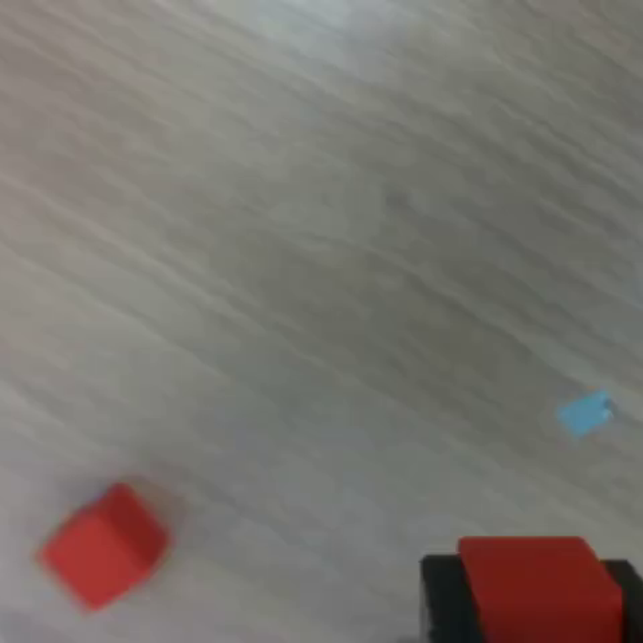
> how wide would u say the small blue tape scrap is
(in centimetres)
approximately 1.1 cm
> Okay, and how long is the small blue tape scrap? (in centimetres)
approximately 1.6 cm
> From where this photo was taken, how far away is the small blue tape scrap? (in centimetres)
approximately 25.5 cm
